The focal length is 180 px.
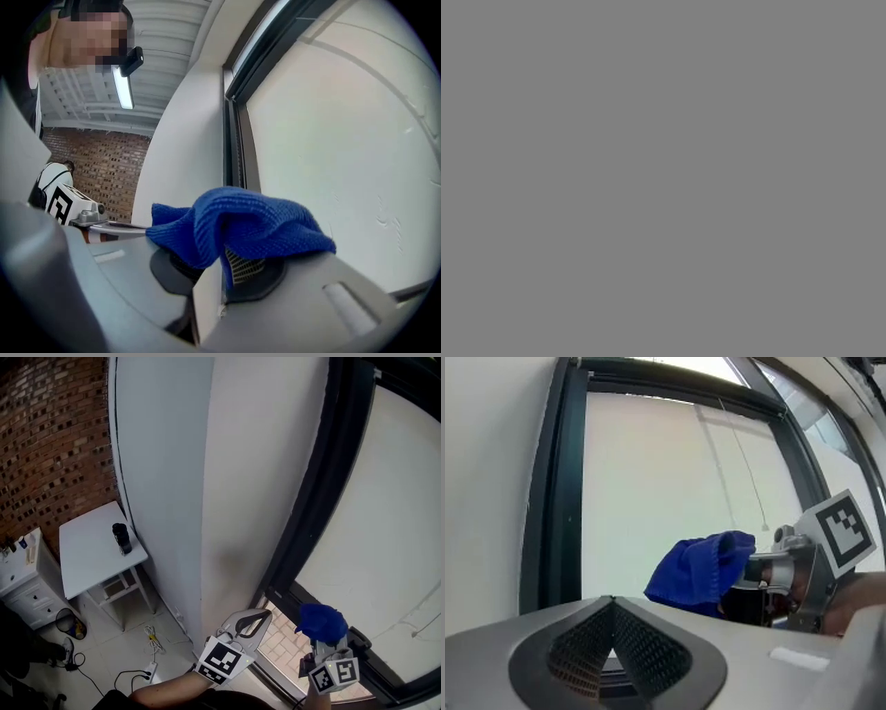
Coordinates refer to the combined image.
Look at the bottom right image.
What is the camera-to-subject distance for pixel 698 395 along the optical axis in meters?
0.510

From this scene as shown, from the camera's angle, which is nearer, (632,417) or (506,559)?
(506,559)

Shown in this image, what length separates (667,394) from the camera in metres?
0.496

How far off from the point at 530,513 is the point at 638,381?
0.482 m

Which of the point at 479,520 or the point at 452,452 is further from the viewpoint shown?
the point at 479,520

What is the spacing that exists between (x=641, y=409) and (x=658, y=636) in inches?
23.31

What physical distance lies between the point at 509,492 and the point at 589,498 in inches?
7.63

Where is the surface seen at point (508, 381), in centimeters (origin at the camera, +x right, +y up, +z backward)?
(-18.9, 20.0, -12.4)

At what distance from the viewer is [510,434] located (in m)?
0.161

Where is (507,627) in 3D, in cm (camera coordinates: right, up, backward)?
(-6.5, -4.5, -5.5)

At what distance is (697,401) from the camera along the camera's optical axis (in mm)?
550

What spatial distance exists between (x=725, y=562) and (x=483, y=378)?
0.297 m

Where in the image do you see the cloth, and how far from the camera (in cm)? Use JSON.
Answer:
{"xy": [702, 574], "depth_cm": 15.6}

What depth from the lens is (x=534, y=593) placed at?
0.214 meters

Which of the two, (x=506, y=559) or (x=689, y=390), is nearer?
(x=506, y=559)

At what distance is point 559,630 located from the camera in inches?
2.51

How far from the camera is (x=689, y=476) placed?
48.4 cm

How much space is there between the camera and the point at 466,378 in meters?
0.057
